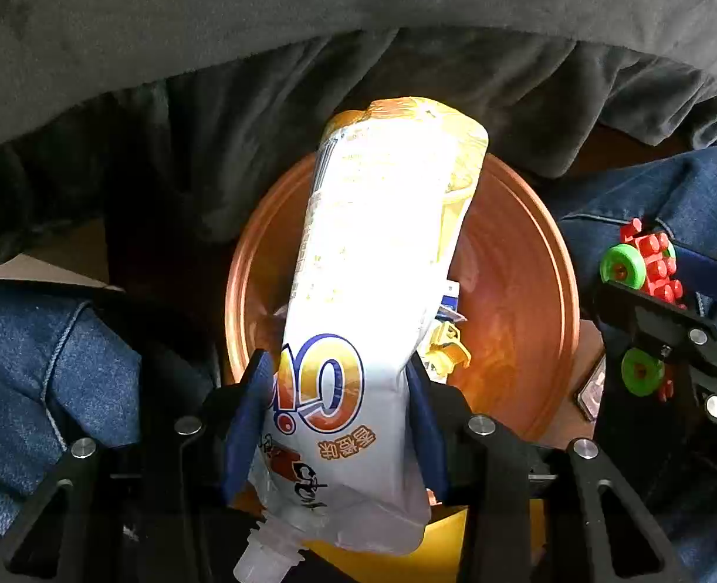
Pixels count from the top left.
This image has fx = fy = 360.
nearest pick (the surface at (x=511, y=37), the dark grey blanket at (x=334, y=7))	The dark grey blanket at (x=334, y=7).
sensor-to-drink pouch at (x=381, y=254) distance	4 inches.
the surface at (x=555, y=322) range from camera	9 inches.
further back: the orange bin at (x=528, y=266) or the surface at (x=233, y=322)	The orange bin at (x=528, y=266).
